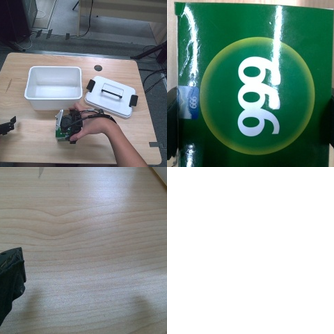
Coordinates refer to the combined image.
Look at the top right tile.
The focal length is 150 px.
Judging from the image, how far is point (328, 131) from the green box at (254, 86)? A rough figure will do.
5 cm

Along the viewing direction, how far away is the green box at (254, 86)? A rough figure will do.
8 cm

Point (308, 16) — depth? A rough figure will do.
8 cm

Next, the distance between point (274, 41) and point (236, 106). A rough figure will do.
4 cm

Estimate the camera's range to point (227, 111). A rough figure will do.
8 cm

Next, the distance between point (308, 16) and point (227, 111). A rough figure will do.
6 cm

